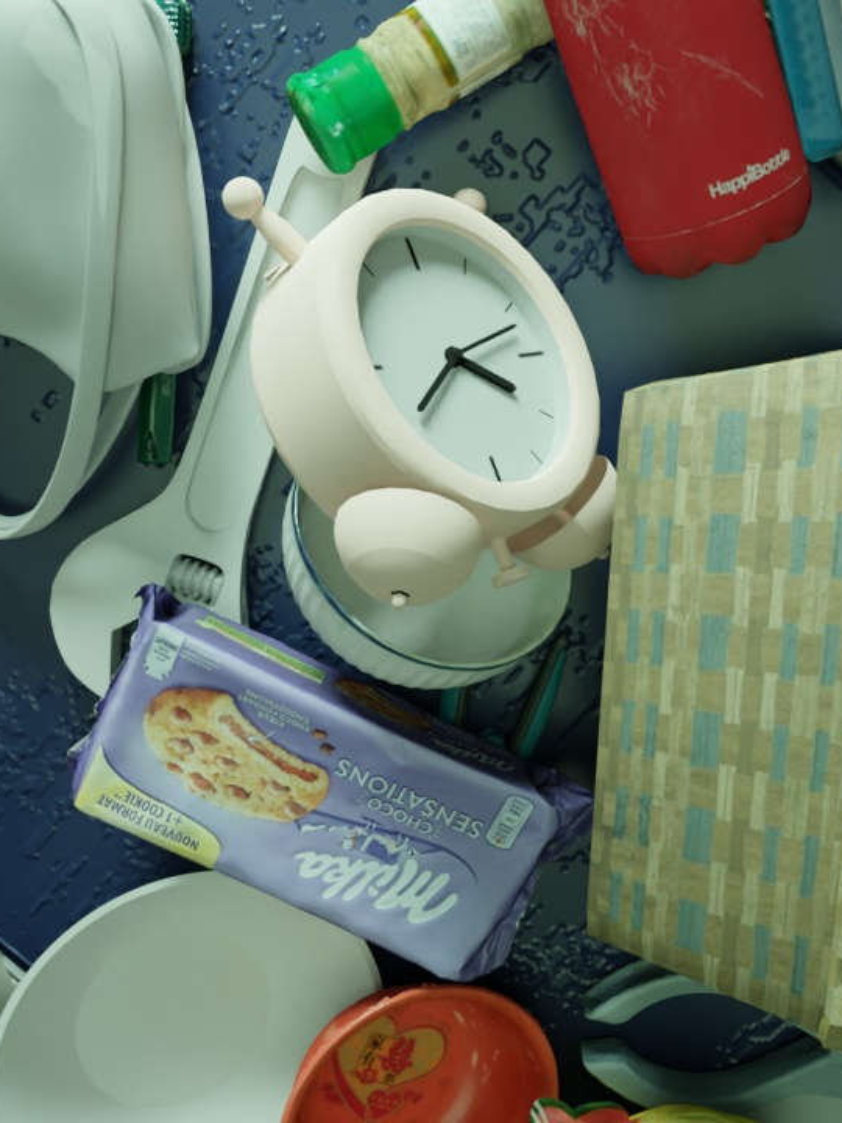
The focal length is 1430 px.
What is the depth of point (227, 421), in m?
0.595
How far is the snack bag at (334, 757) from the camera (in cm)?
59.0
